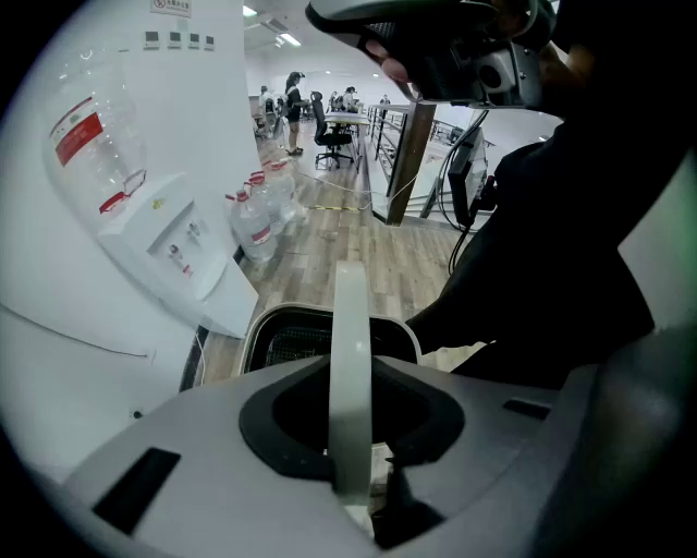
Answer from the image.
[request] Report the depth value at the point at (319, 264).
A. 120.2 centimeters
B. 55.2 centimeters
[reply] A.
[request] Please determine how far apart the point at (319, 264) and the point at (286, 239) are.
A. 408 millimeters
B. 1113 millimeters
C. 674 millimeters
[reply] A.
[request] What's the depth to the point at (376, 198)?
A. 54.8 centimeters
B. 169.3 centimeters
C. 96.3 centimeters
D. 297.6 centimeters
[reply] B.
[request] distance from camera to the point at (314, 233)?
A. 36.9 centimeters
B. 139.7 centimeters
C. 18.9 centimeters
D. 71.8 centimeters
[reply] B.
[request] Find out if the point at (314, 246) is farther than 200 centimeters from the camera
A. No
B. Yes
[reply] A.
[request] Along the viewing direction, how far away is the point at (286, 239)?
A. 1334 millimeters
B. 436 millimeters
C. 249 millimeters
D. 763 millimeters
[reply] A.
